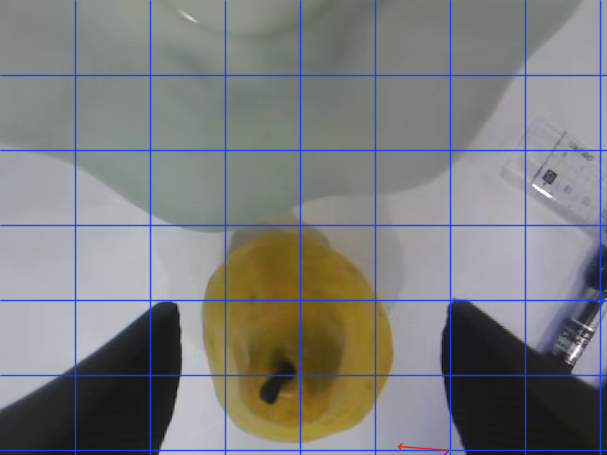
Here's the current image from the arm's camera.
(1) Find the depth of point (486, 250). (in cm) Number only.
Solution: 20.8
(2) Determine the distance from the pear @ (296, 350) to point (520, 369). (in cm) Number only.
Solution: 6.1
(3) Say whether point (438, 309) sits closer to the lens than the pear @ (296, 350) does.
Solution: No.
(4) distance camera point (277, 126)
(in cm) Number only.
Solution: 19.1
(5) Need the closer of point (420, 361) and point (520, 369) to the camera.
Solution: point (520, 369)
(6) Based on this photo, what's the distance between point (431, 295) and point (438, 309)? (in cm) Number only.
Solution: 0.7
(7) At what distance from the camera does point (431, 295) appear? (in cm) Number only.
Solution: 20.9
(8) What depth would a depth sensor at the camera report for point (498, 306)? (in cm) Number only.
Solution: 21.3
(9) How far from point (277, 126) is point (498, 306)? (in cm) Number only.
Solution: 12.8
